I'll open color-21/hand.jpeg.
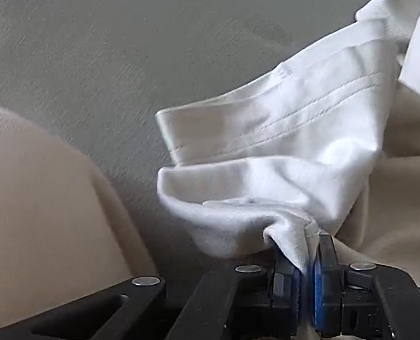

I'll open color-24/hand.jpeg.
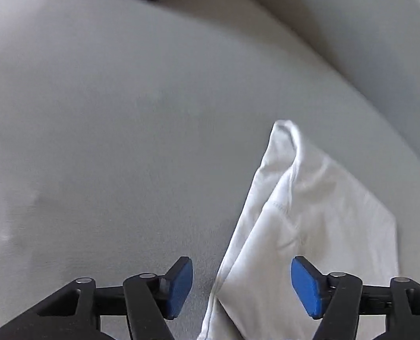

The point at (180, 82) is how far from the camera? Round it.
0.27 m.
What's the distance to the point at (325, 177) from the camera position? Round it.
0.29 m.
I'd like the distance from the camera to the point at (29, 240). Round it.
0.14 m.
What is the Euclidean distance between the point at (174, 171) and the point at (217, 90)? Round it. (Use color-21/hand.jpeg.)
0.07 m.
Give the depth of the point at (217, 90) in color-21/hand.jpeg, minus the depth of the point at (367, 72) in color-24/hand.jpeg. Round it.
-0.28 m.
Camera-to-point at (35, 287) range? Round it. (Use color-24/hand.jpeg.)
0.13 m.
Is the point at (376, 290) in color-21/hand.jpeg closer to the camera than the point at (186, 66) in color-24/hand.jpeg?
Yes.
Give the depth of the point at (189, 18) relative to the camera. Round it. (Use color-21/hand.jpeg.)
0.27 m.
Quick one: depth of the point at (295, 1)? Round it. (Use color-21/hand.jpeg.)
0.32 m.
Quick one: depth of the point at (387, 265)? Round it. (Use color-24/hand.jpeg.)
0.29 m.
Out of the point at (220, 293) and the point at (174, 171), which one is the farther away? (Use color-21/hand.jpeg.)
The point at (174, 171).
